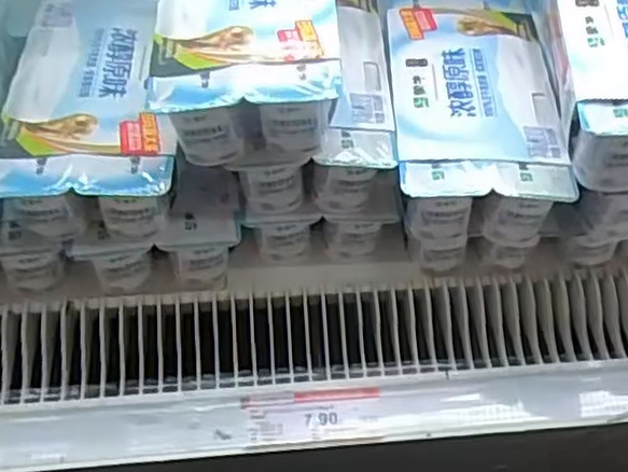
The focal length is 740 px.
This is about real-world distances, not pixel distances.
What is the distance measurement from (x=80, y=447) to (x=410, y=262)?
0.932 feet

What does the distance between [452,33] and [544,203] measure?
181mm

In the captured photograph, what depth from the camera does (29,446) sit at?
0.527 metres

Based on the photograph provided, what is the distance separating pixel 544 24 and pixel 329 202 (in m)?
0.259

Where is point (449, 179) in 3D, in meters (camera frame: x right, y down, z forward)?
(0.096, -0.040, 0.517)

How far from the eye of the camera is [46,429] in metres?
0.536

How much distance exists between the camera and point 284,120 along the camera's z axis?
0.489 m

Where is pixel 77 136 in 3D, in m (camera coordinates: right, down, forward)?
(-0.165, -0.070, 0.525)

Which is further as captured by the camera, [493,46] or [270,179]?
[493,46]

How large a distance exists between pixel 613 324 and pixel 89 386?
42.1 centimetres

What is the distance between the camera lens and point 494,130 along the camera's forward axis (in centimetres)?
54.7

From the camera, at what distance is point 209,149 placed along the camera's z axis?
0.508m

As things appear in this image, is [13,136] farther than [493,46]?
No

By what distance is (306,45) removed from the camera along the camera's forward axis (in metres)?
0.493

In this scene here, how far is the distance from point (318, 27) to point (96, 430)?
322 millimetres

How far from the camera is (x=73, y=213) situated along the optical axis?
0.529 meters

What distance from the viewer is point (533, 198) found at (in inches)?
20.20

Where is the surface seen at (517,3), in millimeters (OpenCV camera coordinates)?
(184, -209, 659)

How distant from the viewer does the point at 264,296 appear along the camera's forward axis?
1.937ft

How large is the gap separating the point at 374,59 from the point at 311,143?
119 mm
